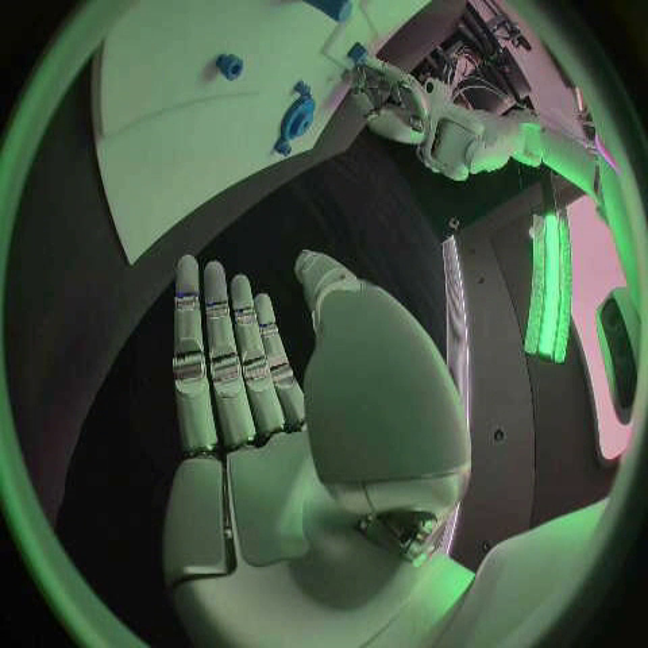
The spot at pixel (215, 139) vs the spot at pixel (197, 189), which is nearer the lens? -> The spot at pixel (215, 139)
Need to know the nearer one: the spot at pixel (170, 186) or the spot at pixel (227, 138). -> The spot at pixel (170, 186)
Estimate how far from the lens the spot at pixel (165, 219) is. I need it in cm. -> 13.2 centimeters
Which object lies further away from the lens, the spot at pixel (164, 222) or the spot at pixel (220, 218)? -> The spot at pixel (220, 218)
